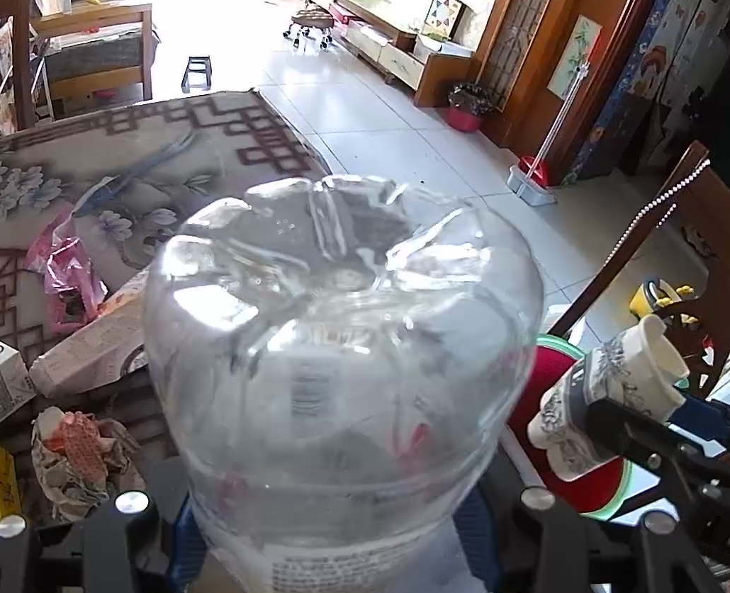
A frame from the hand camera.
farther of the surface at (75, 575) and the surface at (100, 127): The surface at (100, 127).
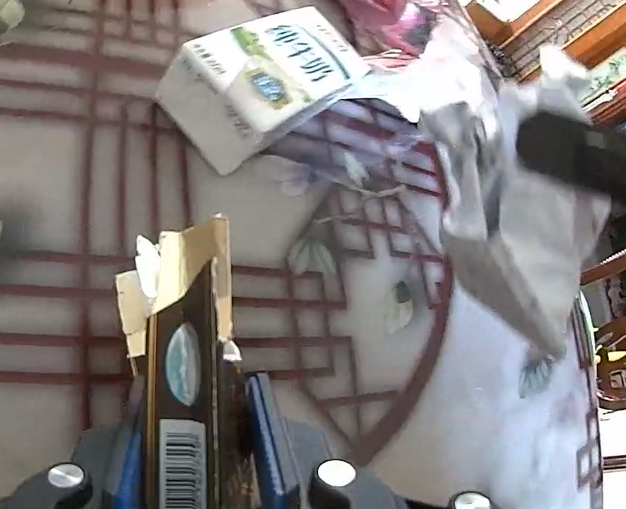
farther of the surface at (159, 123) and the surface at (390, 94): The surface at (390, 94).
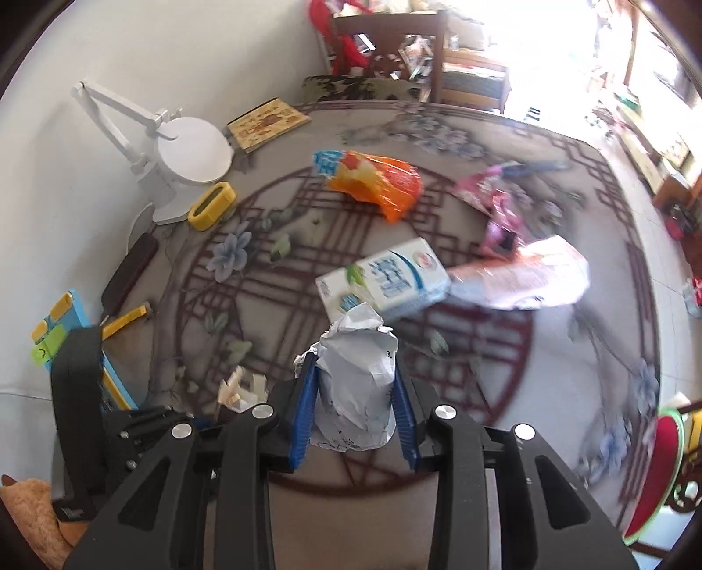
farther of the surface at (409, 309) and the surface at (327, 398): The surface at (409, 309).
